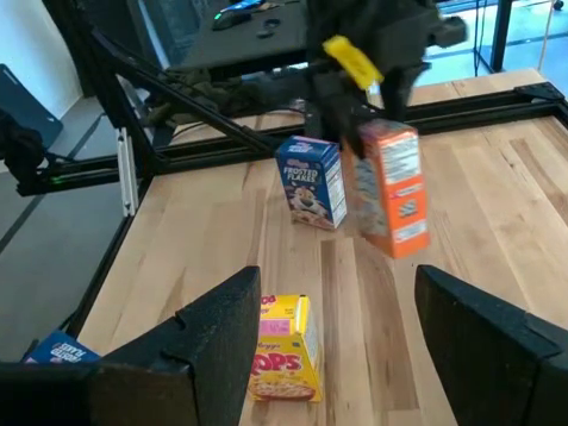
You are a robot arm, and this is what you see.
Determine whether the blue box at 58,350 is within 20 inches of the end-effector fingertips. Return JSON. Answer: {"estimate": true}
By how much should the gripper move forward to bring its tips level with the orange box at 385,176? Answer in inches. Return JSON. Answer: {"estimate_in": 9.4}
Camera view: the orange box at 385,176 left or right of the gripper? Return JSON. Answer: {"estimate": "right"}
